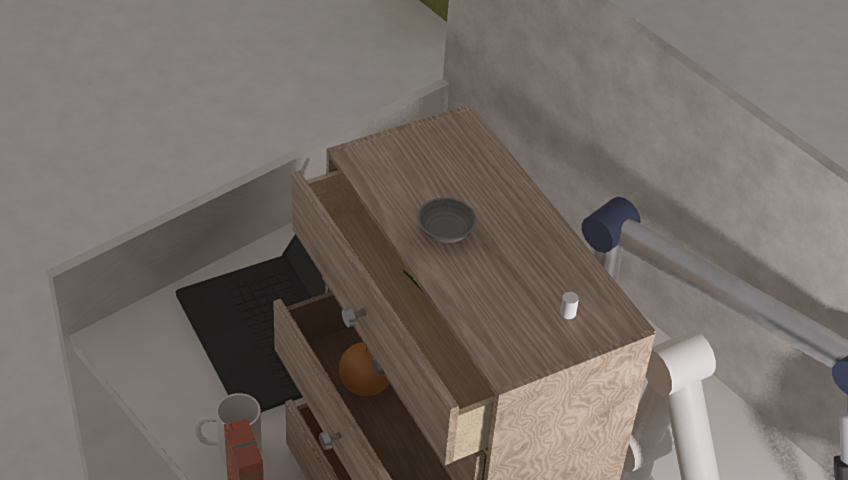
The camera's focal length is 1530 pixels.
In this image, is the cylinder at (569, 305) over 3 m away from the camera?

No

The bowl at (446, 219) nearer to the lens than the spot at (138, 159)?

Yes

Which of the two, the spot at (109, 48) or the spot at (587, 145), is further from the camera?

The spot at (109, 48)

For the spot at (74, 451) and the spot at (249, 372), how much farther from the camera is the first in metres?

0.98 m

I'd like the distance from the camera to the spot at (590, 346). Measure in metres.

1.92 m

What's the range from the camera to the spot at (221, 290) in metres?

2.80 m

